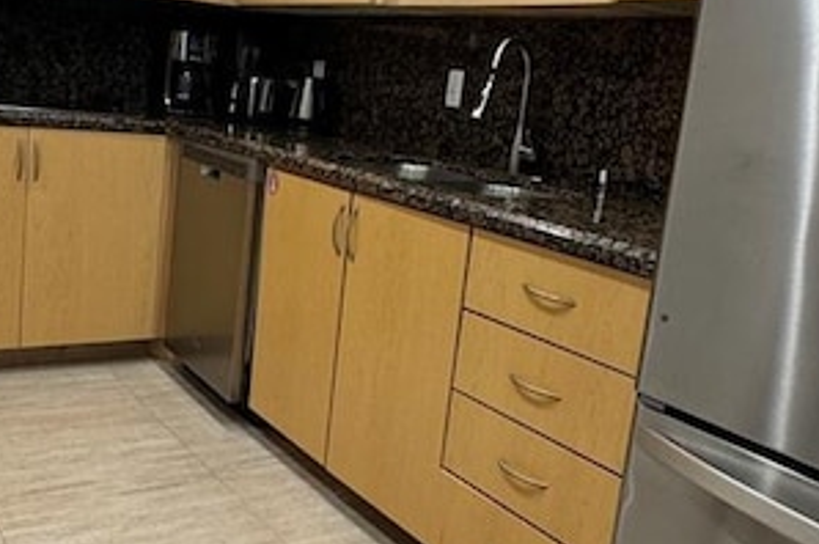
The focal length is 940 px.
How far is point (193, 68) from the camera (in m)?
3.832
